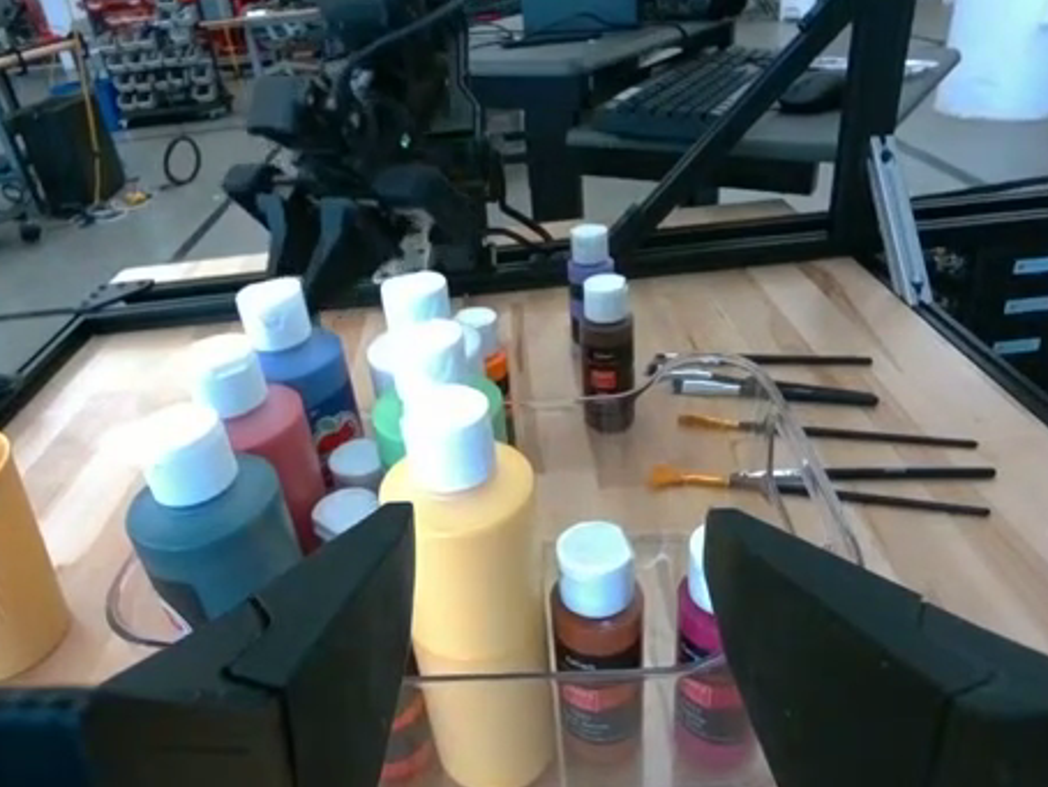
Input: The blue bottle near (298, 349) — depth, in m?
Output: That's 0.32 m.
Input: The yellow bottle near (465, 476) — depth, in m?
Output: That's 0.22 m.
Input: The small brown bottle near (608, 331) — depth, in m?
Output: That's 0.46 m.
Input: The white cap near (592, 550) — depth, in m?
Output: That's 0.26 m.
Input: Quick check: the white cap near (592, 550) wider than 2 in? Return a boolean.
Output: false
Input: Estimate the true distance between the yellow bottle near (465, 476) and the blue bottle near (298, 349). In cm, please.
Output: Around 13 cm, point to point.
